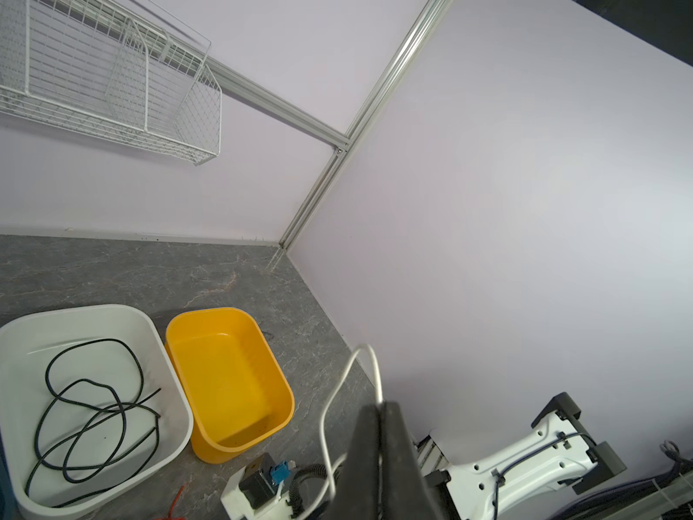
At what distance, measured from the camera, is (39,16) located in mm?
424

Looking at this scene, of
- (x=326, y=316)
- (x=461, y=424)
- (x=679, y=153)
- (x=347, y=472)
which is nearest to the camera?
(x=347, y=472)

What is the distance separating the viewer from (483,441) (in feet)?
2.260

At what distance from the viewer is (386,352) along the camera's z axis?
0.843 metres

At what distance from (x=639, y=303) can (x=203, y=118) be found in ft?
3.083

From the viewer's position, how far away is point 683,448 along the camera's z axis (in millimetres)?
482

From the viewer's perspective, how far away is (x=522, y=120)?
2.104ft

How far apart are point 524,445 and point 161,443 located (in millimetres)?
493

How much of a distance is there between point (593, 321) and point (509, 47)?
614 mm

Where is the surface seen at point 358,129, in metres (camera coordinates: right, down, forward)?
(0.042, -0.370, 0.880)

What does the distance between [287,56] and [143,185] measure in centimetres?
40.2

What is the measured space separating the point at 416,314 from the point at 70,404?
0.669 m

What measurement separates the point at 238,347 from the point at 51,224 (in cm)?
40.7

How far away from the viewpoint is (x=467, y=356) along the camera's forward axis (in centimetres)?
71.2

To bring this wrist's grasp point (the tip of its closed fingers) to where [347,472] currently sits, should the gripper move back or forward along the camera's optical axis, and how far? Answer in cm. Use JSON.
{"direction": "back", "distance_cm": 2.8}

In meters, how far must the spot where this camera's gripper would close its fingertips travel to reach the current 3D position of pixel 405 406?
0.806

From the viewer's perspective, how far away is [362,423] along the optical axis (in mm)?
83

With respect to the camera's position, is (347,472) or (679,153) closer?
(347,472)

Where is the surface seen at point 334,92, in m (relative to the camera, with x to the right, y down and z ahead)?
(-0.027, -0.412, 0.768)

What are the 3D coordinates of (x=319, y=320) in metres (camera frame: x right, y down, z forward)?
(-0.071, 0.162, 0.858)

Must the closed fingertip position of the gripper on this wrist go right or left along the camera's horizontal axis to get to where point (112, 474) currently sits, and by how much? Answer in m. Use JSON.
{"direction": "left", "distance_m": 0.301}

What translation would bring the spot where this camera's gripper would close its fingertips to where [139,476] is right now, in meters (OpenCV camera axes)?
(-0.244, 0.182, 0.270)

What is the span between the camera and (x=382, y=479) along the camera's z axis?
67mm

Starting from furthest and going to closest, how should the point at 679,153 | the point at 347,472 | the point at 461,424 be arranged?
the point at 461,424, the point at 679,153, the point at 347,472

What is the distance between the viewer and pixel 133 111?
0.556 metres

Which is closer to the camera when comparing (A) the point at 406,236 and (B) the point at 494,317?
(B) the point at 494,317
